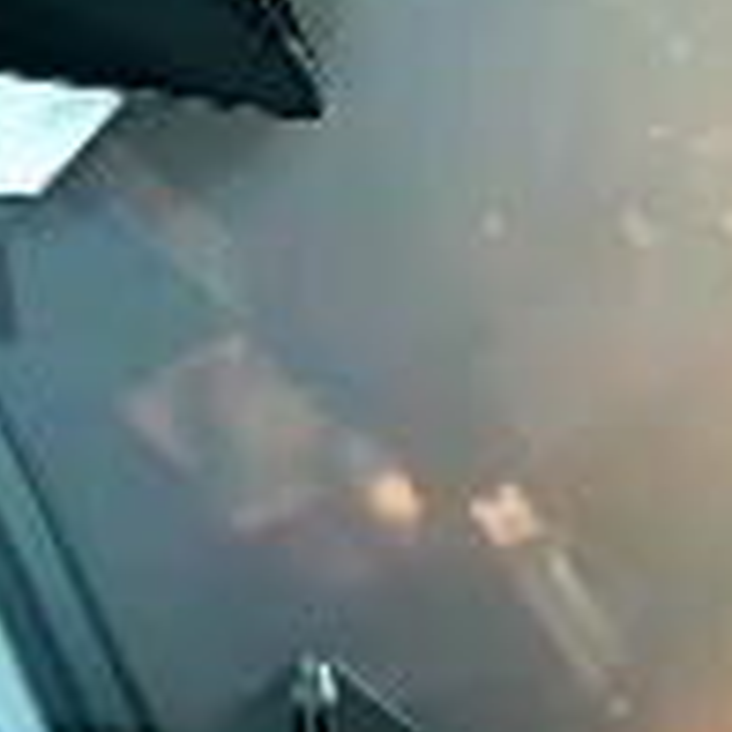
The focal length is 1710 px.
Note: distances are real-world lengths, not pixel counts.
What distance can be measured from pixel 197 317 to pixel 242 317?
0.017m

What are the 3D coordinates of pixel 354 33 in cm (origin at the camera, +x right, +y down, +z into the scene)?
(-0.4, -11.0, 58.3)

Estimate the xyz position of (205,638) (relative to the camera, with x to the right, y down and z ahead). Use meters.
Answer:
(-0.048, 0.081, 0.501)

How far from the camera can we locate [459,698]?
17.94 inches

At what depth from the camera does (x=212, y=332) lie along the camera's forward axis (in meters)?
0.556

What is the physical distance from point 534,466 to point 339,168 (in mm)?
134

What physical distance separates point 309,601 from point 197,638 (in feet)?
0.123

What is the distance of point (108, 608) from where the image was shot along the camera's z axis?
0.522 meters

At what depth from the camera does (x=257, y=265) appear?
1.838ft

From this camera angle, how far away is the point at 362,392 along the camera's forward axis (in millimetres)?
520

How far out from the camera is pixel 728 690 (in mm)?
429

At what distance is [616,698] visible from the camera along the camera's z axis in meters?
0.439

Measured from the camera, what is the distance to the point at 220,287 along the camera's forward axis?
0.563 meters

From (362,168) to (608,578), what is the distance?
17.1 centimetres

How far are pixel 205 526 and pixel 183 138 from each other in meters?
0.150

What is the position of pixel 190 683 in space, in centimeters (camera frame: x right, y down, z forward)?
(-5.2, 9.3, 49.7)

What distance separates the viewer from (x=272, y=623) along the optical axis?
0.494 m

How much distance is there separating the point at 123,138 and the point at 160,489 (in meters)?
0.143
